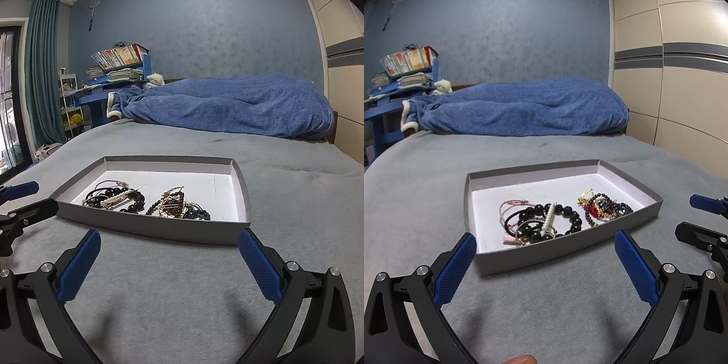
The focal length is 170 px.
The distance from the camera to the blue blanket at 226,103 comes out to 854 millimetres.
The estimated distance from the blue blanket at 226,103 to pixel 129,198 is 805 millimetres.
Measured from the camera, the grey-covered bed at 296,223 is 208 millimetres away.
